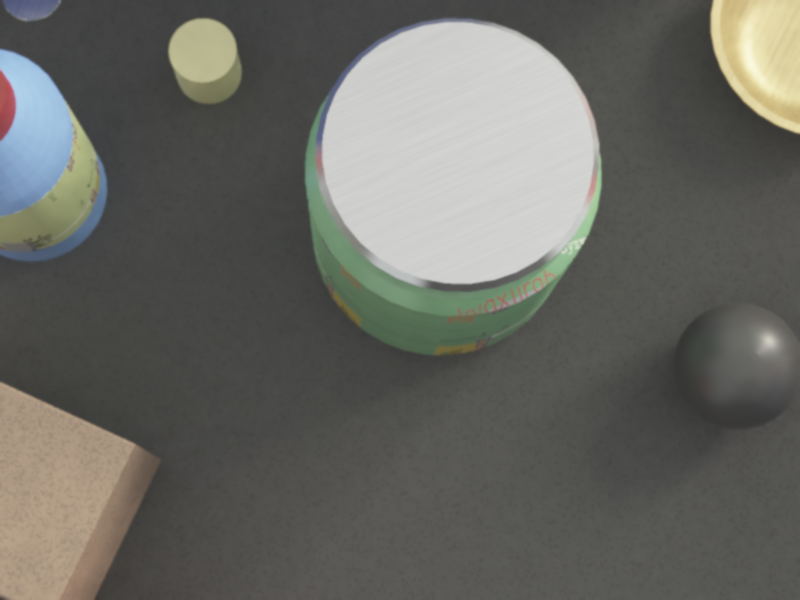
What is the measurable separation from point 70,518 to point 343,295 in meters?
0.11

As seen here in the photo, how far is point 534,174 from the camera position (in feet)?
1.34

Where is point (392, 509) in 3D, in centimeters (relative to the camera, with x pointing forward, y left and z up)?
(49.0, 0.3, -7.2)

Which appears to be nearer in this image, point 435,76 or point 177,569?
point 435,76

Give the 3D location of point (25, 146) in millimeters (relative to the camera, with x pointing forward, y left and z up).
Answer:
(424, 111, 46)

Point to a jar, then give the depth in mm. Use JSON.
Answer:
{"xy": [450, 184], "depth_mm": 407}

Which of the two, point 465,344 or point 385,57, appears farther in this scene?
point 465,344

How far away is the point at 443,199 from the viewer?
1.334ft

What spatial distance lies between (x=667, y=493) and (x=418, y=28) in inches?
7.38

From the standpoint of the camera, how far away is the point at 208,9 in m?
0.52

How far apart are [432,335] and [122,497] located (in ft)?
0.36

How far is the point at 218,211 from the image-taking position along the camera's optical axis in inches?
20.02

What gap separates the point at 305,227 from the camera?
508 millimetres

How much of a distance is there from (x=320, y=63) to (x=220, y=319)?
3.98 inches

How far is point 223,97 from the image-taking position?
1.685ft

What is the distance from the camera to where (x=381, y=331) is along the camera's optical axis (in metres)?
0.48

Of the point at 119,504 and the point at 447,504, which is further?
the point at 447,504

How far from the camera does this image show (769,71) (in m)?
0.52
